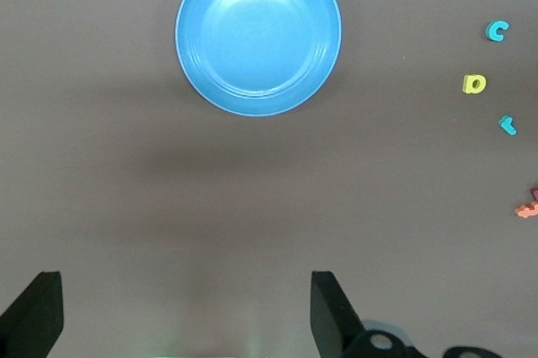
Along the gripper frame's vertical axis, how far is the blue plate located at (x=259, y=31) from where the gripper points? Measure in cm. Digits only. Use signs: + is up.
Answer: 14.1
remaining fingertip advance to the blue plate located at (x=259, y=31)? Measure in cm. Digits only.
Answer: 36.8
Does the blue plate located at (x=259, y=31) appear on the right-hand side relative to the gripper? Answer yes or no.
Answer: yes
